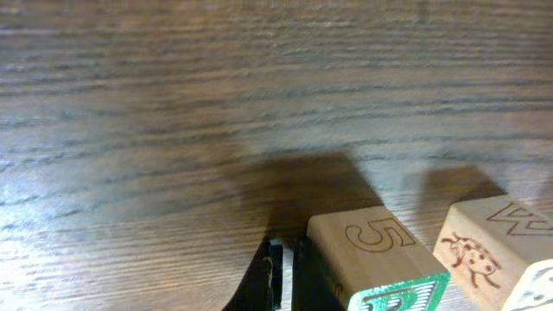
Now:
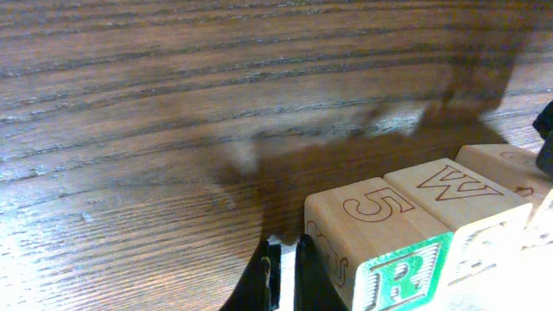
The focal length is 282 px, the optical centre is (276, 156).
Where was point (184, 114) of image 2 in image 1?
[383, 133]
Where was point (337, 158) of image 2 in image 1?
[470, 180]
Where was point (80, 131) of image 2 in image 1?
[313, 138]
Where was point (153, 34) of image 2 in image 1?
[386, 73]
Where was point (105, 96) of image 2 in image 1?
[339, 114]
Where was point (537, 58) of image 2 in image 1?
out of view
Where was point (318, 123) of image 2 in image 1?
[467, 151]
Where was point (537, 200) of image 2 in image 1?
out of view
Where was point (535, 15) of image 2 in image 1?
out of view
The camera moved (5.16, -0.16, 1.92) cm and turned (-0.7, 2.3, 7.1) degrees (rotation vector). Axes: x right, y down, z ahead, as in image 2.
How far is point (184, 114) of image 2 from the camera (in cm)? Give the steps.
In image 1: (383, 133)
Lens distortion: small
Corrected for the turn = (383, 133) rotated by (0.7, -2.3, -7.1) degrees = (367, 118)
Disparity in x = 367 − 184 = 183 px
Pixels from centre = 367 − 276 = 91 px
Depth = (focal length × move right − pixels from centre × move ahead) / disparity = (282 × 5.16 − 91 × 1.92) / 183 = (1455.12 − 174.72) / 183 = 1280.4 / 183 = 7.0 cm
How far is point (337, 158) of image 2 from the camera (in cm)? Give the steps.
In image 1: (470, 180)
Lens distortion: small
Corrected for the turn = (470, 180) rotated by (0.7, -2.3, -7.1) degrees = (455, 153)
Disparity in x = 455 − 337 = 118 px
Pixels from centre = 455 − 276 = 179 px
Depth = (focal length × move right − pixels from centre × move ahead) / disparity = (282 × 5.16 − 179 × 1.92) / 118 = (1455.12 − 343.68) / 118 = 1111.44 / 118 = 9.4 cm
